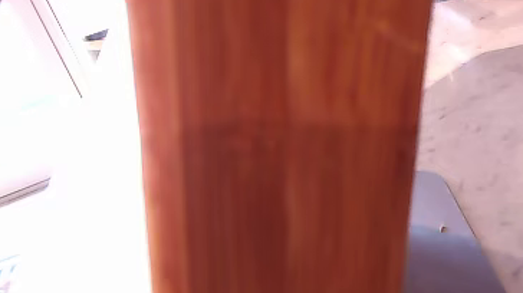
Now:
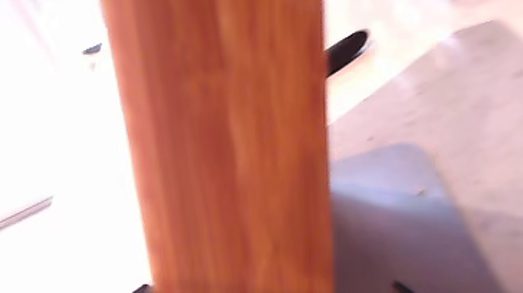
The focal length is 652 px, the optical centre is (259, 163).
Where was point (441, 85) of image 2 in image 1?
[466, 111]
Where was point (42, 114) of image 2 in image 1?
[39, 97]
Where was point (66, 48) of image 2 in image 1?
[68, 32]
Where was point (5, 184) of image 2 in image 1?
out of view
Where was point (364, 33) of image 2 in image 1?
hidden
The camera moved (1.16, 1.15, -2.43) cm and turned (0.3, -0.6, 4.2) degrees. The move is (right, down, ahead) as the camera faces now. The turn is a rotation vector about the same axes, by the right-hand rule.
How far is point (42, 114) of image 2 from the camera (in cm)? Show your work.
Same point in image 1: (39, 97)
Lens distortion: small
Without the rotation = (39, 97) rotated by (-0.3, 0.6, -4.2) degrees = (43, 117)
Parallax in y = 117 - 114 = 3 px, too small to triangulate
Depth ≈ 294.6 cm
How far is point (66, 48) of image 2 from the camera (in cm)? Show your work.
Same point in image 1: (68, 32)
Lens distortion: small
Without the rotation = (68, 32) rotated by (-0.3, 0.6, -4.2) degrees = (67, 50)
Parallax in y = 50 - 48 = 2 px, too small to triangulate
Depth ≈ 289.1 cm
